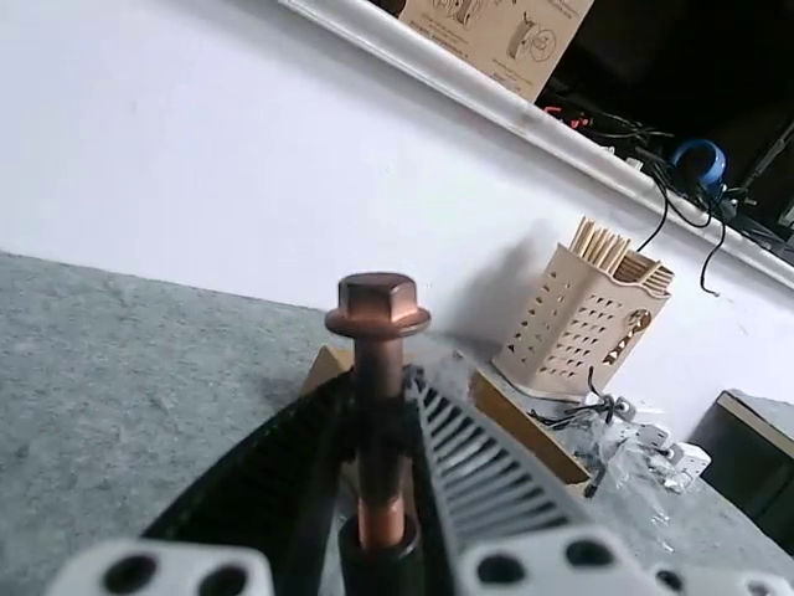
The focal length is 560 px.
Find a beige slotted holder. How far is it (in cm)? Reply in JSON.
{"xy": [583, 311], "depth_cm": 61.2}
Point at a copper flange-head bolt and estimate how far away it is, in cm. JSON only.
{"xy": [379, 313], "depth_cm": 11.6}
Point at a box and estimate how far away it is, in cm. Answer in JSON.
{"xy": [514, 40], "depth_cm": 55.7}
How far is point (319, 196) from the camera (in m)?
0.504
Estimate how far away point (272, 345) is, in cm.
45.5
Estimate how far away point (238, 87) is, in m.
0.424
